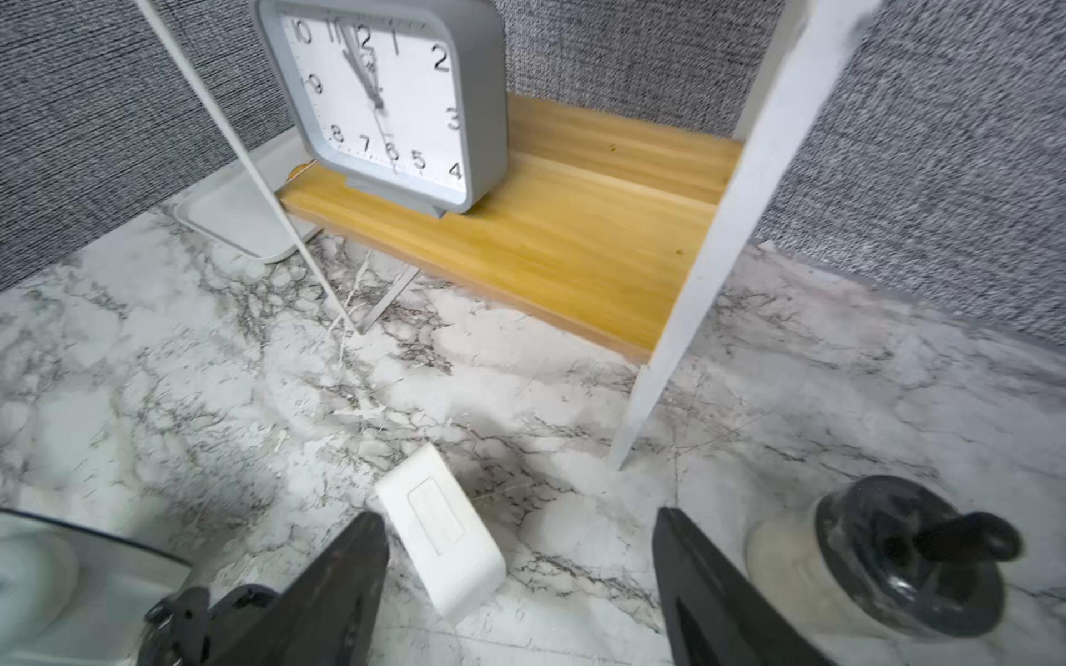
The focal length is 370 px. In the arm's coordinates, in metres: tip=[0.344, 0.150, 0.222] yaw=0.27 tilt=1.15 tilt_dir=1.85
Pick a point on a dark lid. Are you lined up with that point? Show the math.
Dark lid: at (930, 598)
Going straight down, the gripper lands at: (531, 607)
Gap right in the picture ≈ 0.174 m
Gap up in the picture ≈ -0.004 m
Picture right, in the arm's axes = (cos(yaw), sin(yaw)) = (cos(0.27), sin(0.27)) = (0.964, 0.267)
Picture up, in the arm's axes = (-sin(yaw), cos(yaw)) = (-0.267, 0.964)
Move = gap right * picture right + gap up * picture up = 0.174 * (0.964, 0.267) + (-0.004) * (-0.267, 0.964) = (0.169, 0.043) m
New position = tip + move = (0.344, 0.150) + (0.169, 0.043) = (0.513, 0.193) m
Distance to move = sqrt(0.169^2 + 0.043^2) = 0.174 m
Lined up (within 0.02 m)? 0.174 >= 0.02, so no
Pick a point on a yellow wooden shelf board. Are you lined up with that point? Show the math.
Yellow wooden shelf board: at (579, 243)
Going straight down, the gripper lands at: (531, 607)
Gap right in the picture ≈ 0.032 m
Gap up in the picture ≈ 0.157 m
Picture right, in the arm's axes = (cos(yaw), sin(yaw)) = (cos(0.27), sin(0.27)) = (0.964, 0.267)
Picture up, in the arm's axes = (-sin(yaw), cos(yaw)) = (-0.267, 0.964)
Move = gap right * picture right + gap up * picture up = 0.032 * (0.964, 0.267) + 0.157 * (-0.267, 0.964) = (-0.011, 0.160) m
New position = tip + move = (0.344, 0.150) + (-0.011, 0.160) = (0.333, 0.310) m
Distance to move = sqrt((-0.011)^2 + 0.160^2) = 0.160 m
Lined up (within 0.02 m)? 0.160 >= 0.02, so no
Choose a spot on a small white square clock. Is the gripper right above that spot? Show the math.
Small white square clock: at (390, 70)
Going straight down, the gripper lands at: (531, 607)
Gap right in the picture ≈ -0.072 m
Gap up in the picture ≈ 0.208 m
Picture right, in the arm's axes = (cos(yaw), sin(yaw)) = (cos(0.27), sin(0.27)) = (0.964, 0.267)
Picture up, in the arm's axes = (-sin(yaw), cos(yaw)) = (-0.267, 0.964)
Move = gap right * picture right + gap up * picture up = -0.072 * (0.964, 0.267) + 0.208 * (-0.267, 0.964) = (-0.125, 0.181) m
New position = tip + move = (0.344, 0.150) + (-0.125, 0.181) = (0.219, 0.331) m
Distance to move = sqrt((-0.125)^2 + 0.181^2) = 0.220 m
Lined up (within 0.02 m)? 0.220 >= 0.02, so no
